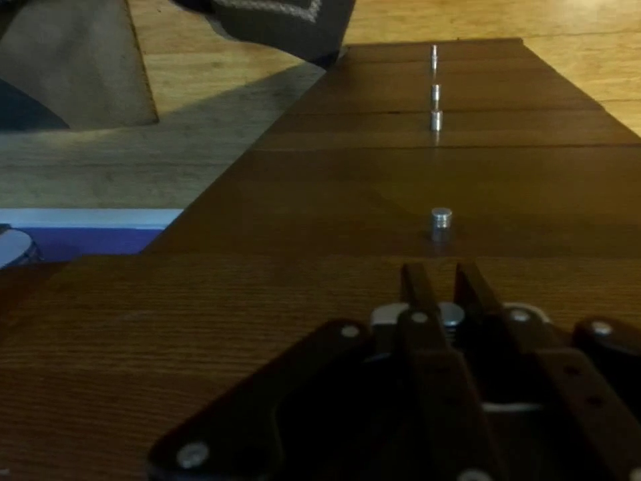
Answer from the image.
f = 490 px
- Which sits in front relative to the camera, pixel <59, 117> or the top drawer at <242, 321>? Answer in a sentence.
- Of the two, pixel <59, 117> and the top drawer at <242, 321>, the one nearest the camera is the top drawer at <242, 321>.
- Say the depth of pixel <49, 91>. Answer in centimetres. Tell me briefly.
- Pixel <49, 91> appears at a camera distance of 126.1cm.
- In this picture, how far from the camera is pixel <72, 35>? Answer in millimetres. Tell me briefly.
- The estimated depth of pixel <72, 35> from the camera is 1179mm.
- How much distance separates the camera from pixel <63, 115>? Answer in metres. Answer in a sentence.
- From where the picture was taken, pixel <63, 115> is about 1.291m away.
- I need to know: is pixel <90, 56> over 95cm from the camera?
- yes
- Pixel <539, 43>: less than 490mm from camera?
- no
